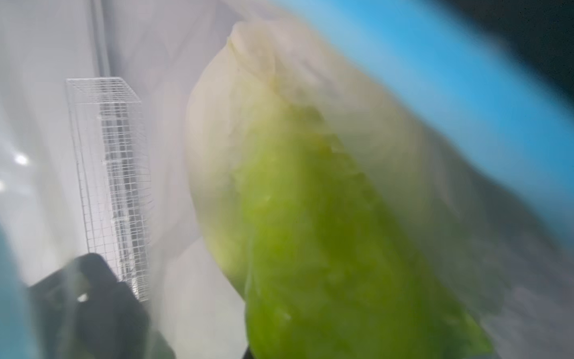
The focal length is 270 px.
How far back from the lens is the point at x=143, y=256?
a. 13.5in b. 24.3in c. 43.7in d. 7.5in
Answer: b.
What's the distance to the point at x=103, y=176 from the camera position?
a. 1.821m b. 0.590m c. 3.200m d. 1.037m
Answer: b.
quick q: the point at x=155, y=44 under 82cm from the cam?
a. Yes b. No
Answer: a.
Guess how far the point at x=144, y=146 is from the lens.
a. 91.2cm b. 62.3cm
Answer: b.
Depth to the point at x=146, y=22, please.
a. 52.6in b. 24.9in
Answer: b.
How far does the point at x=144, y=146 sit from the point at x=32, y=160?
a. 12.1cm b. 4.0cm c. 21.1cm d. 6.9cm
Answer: c.
